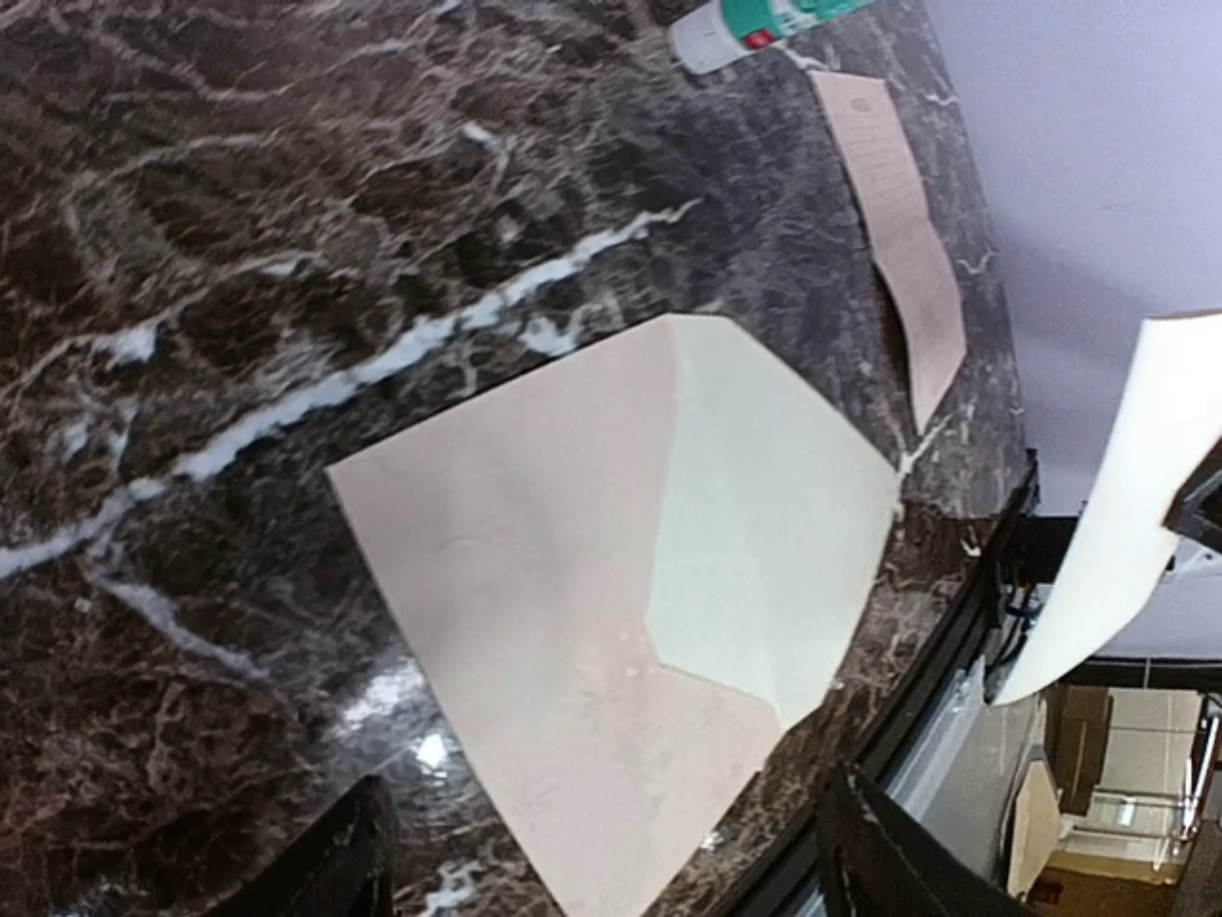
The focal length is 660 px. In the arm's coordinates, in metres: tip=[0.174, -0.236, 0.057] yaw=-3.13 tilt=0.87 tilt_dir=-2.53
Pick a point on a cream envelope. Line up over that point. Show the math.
Cream envelope: at (621, 549)
Going straight down, the gripper lands at: (433, 720)
Offset right in the image ≈ 0.057 m
Offset up in the image ≈ 0.033 m
Image right, in the arm's axes = (cos(yaw), sin(yaw)) = (cos(-3.13), sin(-3.13)) = (-1.000, -0.012)
Image up, in the arm's axes = (-sin(yaw), cos(yaw)) = (0.012, -1.000)
Move = offset right · image right + offset up · image up = 0.057 · (-1.000, -0.012) + 0.033 · (0.012, -1.000) = (-0.057, -0.034) m
Goal = tip + move = (0.174, -0.236) + (-0.057, -0.034) = (0.117, -0.270) m
Distance to move = √((-0.057)² + (-0.034)²) = 0.066 m
Lined up to begin with (within 0.02 m)? 0.066 ≥ 0.02, so no
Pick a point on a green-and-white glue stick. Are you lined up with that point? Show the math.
Green-and-white glue stick: at (722, 29)
Going straight down, the gripper lands at: (433, 720)
Offset right in the image ≈ 0.093 m
Offset up in the image ≈ 0.203 m
Image right, in the arm's axes = (cos(yaw), sin(yaw)) = (cos(-3.13), sin(-3.13)) = (-1.000, -0.012)
Image up, in the arm's axes = (-sin(yaw), cos(yaw)) = (0.012, -1.000)
Move = offset right · image right + offset up · image up = 0.093 · (-1.000, -0.012) + 0.203 · (0.012, -1.000) = (-0.091, -0.204) m
Goal = tip + move = (0.174, -0.236) + (-0.091, -0.204) = (0.083, -0.440) m
Distance to move = √((-0.091)² + (-0.204)²) = 0.223 m
Lined up (within 0.02 m)? 0.223 ≥ 0.02, so no
